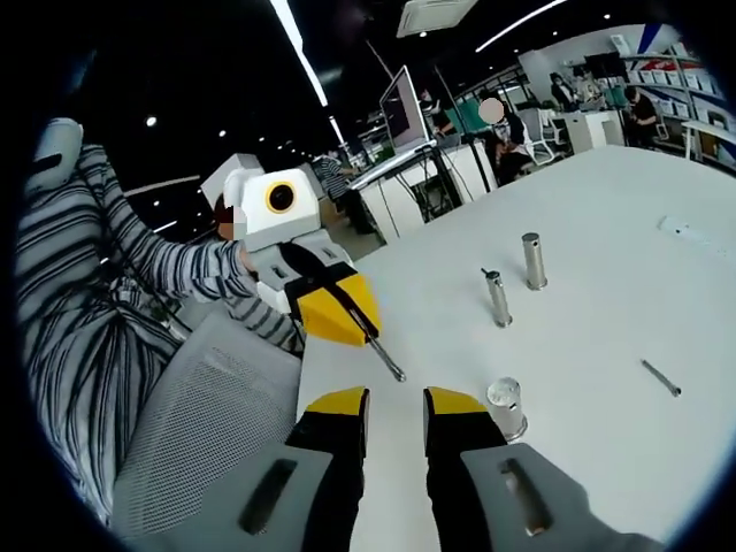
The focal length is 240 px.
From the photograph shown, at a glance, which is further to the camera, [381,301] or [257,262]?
[381,301]

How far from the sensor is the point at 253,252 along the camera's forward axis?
18.8cm

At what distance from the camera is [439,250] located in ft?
1.421

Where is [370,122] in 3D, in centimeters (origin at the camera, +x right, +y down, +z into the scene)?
(-25.0, -310.7, 403.9)

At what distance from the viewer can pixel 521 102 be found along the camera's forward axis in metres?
3.491

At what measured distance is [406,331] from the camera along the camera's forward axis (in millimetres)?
293

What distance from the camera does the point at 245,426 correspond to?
20.9 cm

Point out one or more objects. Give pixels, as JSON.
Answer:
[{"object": "thin held cotter pin", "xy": [382, 352]}]

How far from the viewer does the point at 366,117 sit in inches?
157.03

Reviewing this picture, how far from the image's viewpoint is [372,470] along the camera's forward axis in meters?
0.156

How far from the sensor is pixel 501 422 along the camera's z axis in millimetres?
120

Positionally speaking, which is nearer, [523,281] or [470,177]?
[523,281]

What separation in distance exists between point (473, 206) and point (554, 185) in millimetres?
219

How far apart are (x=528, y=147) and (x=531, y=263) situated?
2274mm

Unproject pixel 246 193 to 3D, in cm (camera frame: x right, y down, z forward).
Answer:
(-11.1, -7.0, 16.4)

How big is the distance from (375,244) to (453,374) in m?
2.853

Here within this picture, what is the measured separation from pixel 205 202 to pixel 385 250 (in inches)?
196.46
